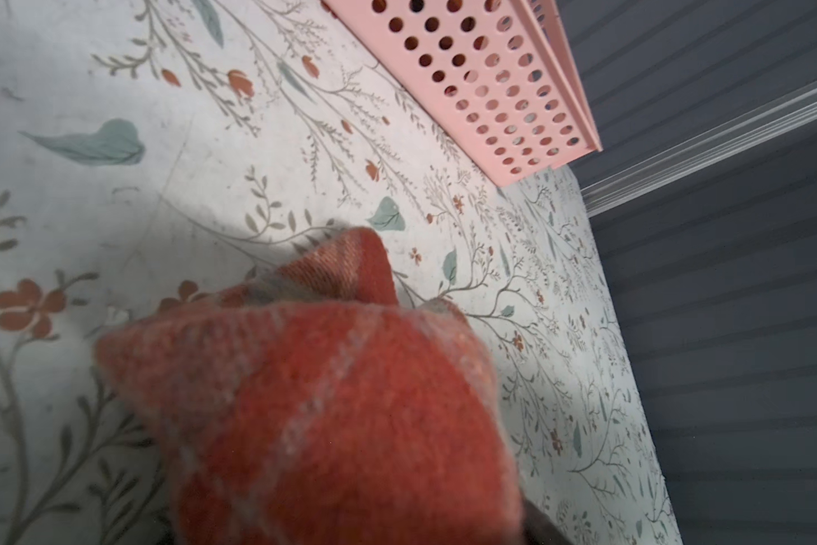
I need the distance from the fingertips to the pink basket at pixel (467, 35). Roughly is fine. The gap between the jaw tips and the pink basket is about 10 inches.
